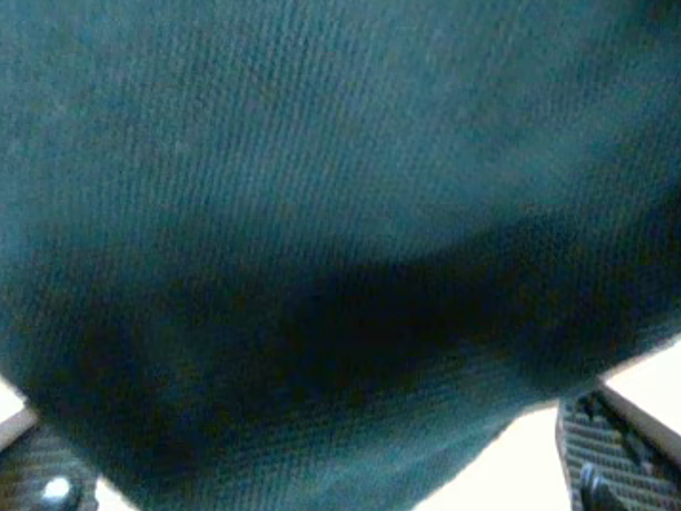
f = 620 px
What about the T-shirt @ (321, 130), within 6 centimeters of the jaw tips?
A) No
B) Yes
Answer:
B)
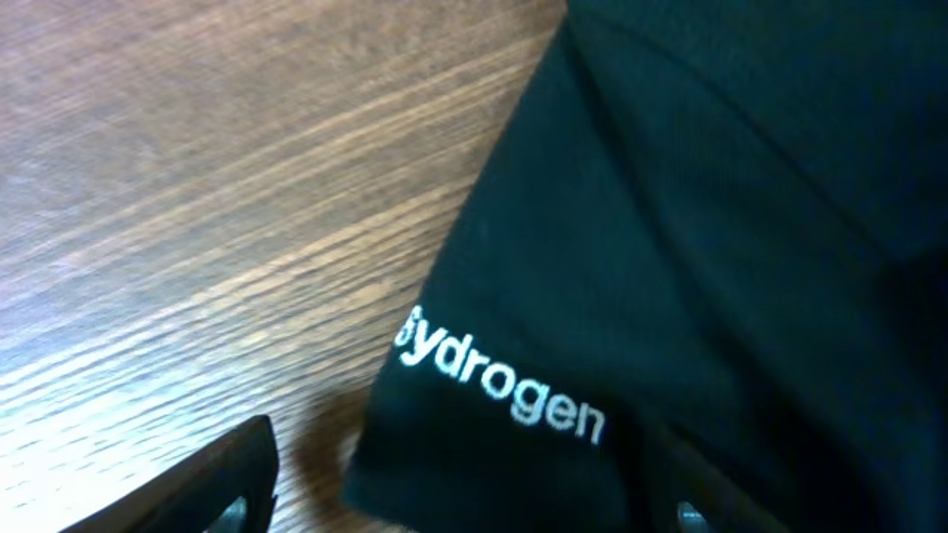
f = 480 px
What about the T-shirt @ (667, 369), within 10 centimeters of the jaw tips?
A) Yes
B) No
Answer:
A)
